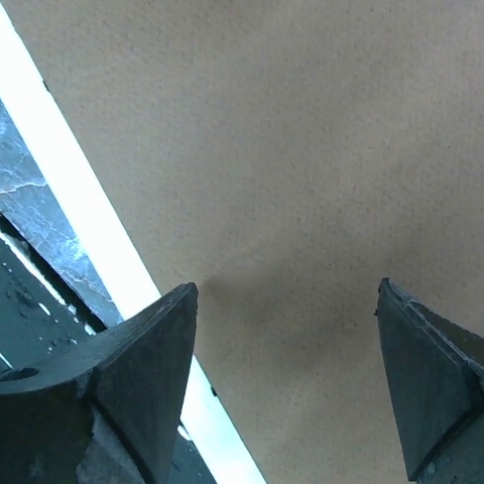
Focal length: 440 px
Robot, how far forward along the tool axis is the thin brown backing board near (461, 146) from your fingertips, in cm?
4.8
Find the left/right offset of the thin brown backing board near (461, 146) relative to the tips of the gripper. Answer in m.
0.065 to the right
